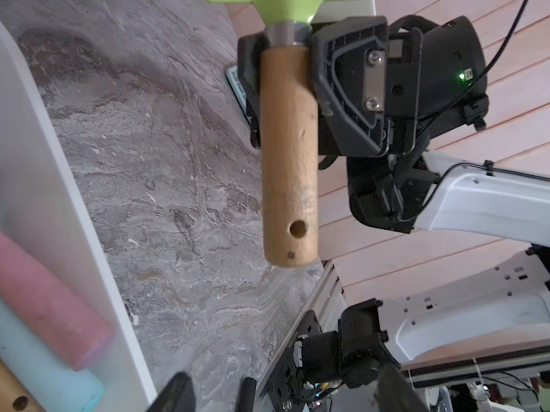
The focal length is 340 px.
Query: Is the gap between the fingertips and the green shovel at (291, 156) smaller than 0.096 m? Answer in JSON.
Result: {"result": true}
